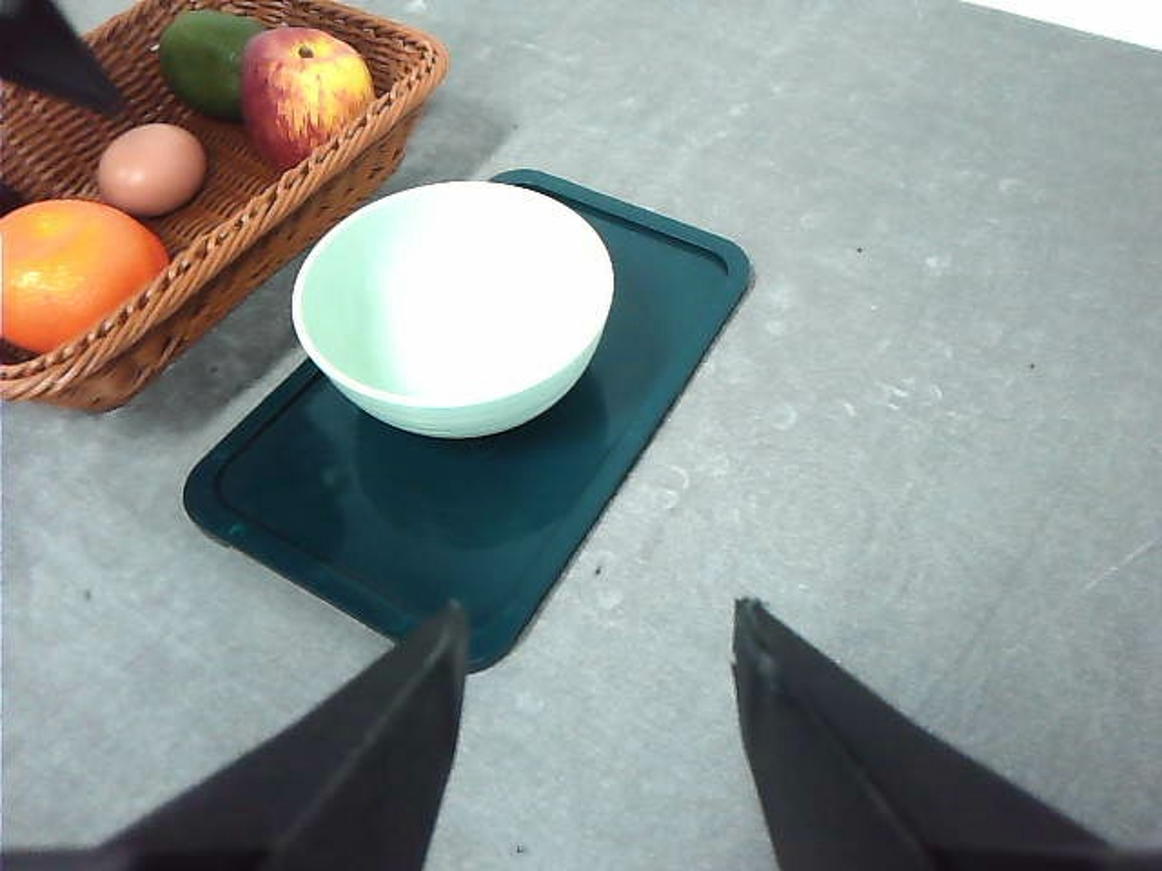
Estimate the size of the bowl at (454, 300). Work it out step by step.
True size: about 12.8 cm
Edge pixels: (293, 309), (609, 309)
Apparent size = 609 - 293 = 316 px
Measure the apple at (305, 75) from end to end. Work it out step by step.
True size: about 6.7 cm
Edge pixels: (245, 123), (347, 44)
Apparent size = sqrt((347 - 245)^2 + (123 - 44)^2) = 129 px
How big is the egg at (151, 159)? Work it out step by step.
True size: about 4.9 cm
Edge pixels: (151, 124), (151, 216)
Apparent size = 216 - 124 = 92 px
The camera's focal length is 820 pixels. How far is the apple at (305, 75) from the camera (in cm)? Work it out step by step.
Depth = focal length * true size / apparent size = 820 * 6.7 / 129 = 42.6 cm
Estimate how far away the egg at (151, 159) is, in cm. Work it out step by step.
Depth = focal length * true size / apparent size = 820 * 4.9 / 92 = 43.7 cm
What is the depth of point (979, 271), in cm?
44.0
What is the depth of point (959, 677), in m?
0.31
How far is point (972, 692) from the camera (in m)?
0.31
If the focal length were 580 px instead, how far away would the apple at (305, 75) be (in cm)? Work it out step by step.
Depth = focal length * true size / apparent size = 580 * 6.7 / 129 = 30.1 cm
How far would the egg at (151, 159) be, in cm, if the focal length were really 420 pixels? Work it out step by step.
Depth = focal length * true size / apparent size = 420 * 4.9 / 92 = 22.4 cm
